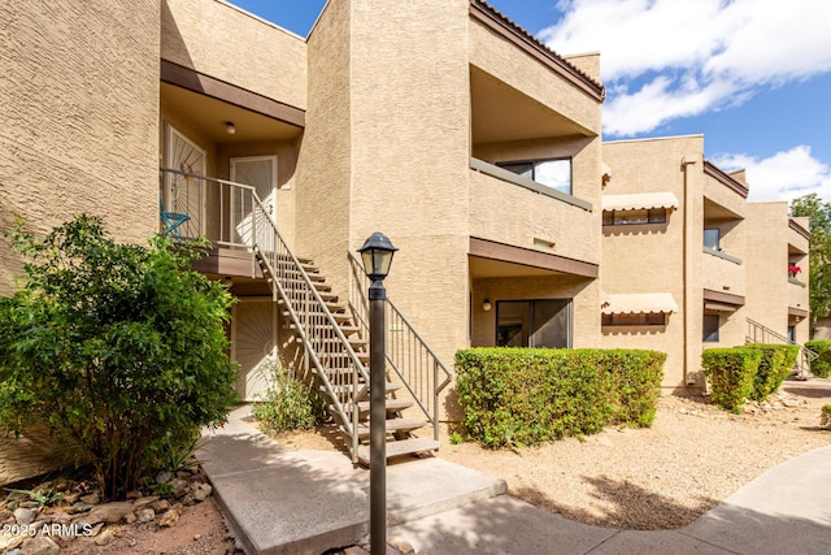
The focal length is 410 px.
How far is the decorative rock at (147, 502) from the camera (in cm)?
418.4
